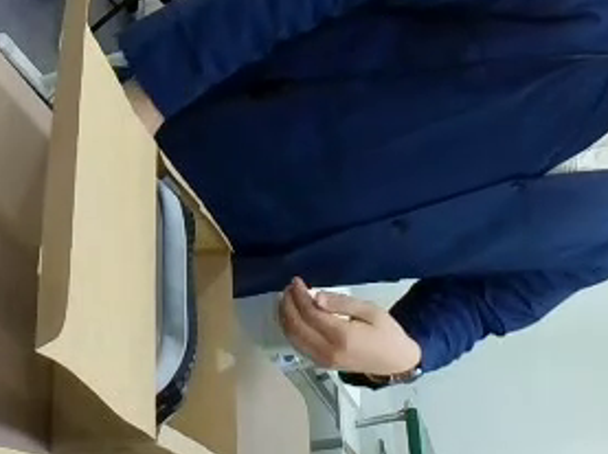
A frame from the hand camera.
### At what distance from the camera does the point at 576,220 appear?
I'd estimate 34.3 in.

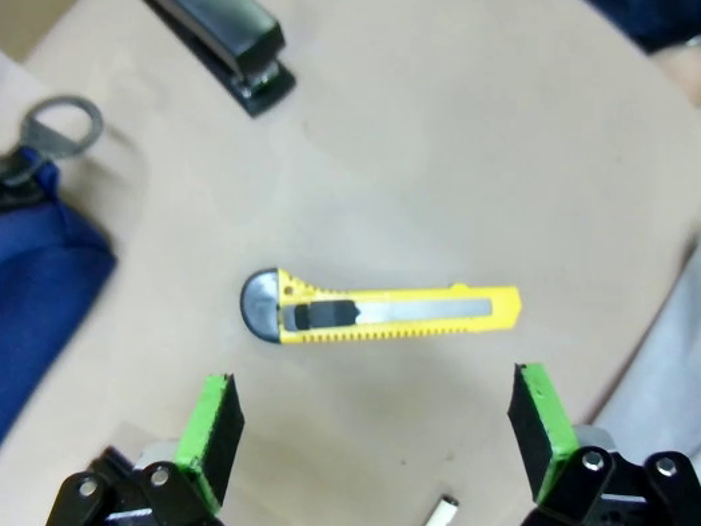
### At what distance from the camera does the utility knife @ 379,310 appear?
I'd estimate 9.8 in.

